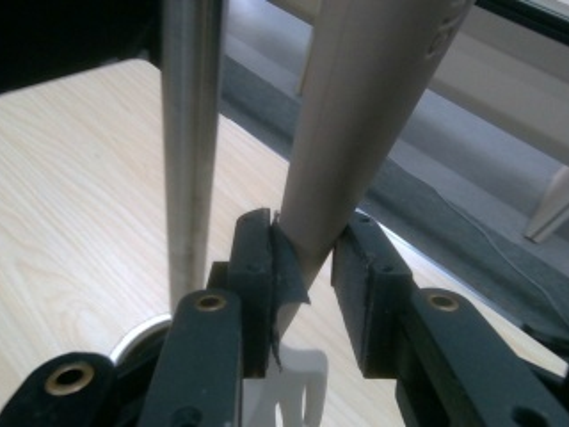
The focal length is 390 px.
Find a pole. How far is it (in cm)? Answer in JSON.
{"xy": [191, 134], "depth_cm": 13.7}
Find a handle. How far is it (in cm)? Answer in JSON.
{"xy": [370, 125], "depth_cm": 6.5}
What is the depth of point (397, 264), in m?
0.078
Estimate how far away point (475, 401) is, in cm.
4.9
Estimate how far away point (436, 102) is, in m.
2.170
